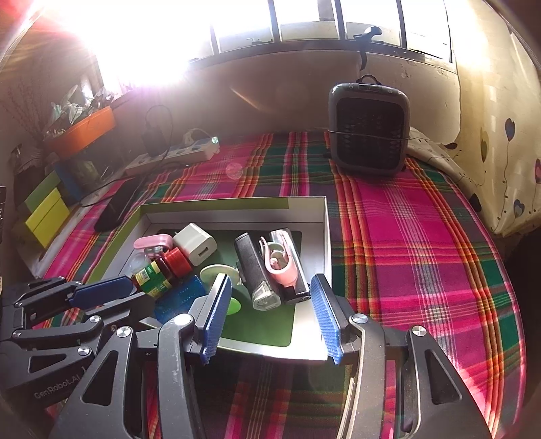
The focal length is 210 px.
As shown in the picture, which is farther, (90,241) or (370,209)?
(90,241)

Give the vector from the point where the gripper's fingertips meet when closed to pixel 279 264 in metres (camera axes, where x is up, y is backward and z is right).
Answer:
(0.007, -0.032, 0.007)

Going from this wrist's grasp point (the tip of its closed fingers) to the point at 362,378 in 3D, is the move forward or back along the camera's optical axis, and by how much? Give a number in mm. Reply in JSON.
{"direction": "back", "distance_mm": 82}

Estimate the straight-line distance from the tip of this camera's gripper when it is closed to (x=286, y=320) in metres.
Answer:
0.04

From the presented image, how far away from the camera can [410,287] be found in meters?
0.15

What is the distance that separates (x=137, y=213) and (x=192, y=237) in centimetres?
11.1

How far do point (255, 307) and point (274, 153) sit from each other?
295 millimetres

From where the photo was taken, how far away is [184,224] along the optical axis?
0.25 metres

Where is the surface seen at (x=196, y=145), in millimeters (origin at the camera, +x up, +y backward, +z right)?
(176, -408, -158)

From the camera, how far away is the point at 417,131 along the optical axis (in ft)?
1.07

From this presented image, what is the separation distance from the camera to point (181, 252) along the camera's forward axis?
0.19 meters

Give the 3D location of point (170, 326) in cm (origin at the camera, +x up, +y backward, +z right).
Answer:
(-4.1, -7.1, -4.1)

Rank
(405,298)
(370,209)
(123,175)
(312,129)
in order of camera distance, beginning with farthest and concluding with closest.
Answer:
(123,175) → (312,129) → (370,209) → (405,298)

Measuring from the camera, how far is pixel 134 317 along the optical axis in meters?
0.11

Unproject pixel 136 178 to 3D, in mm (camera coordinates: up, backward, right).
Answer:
(108, -390, -297)

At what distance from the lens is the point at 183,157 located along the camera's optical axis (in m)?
0.39

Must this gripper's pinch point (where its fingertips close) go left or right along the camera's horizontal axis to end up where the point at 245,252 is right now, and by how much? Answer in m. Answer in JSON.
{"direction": "left", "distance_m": 0.021}

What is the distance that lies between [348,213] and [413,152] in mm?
229

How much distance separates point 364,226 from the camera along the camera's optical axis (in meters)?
0.21

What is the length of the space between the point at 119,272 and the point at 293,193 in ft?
0.81

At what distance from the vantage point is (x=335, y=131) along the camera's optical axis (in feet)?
0.84

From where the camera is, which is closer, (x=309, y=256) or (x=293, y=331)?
(x=293, y=331)

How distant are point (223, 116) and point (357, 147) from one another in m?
0.33

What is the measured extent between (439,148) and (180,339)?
1.611ft

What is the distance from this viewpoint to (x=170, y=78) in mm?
379

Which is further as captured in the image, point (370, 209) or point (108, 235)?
point (108, 235)

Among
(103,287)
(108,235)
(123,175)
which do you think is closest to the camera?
(103,287)
